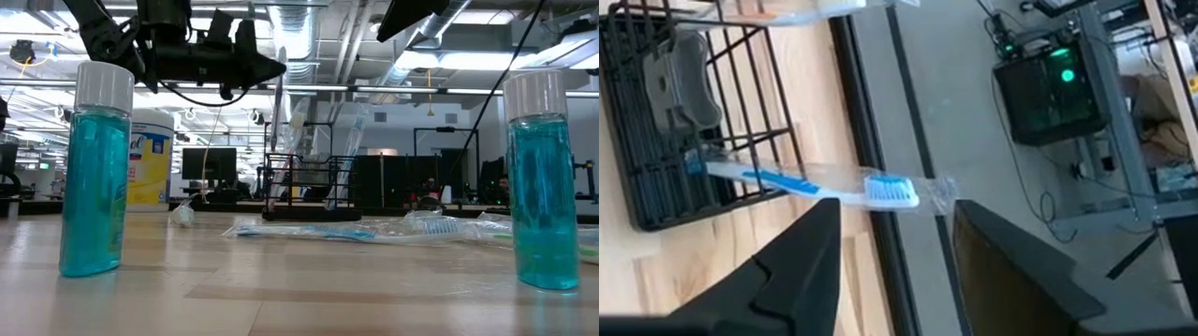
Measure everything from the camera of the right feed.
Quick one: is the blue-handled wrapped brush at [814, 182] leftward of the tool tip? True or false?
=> True.
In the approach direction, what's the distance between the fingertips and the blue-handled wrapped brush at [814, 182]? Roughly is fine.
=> 17cm.
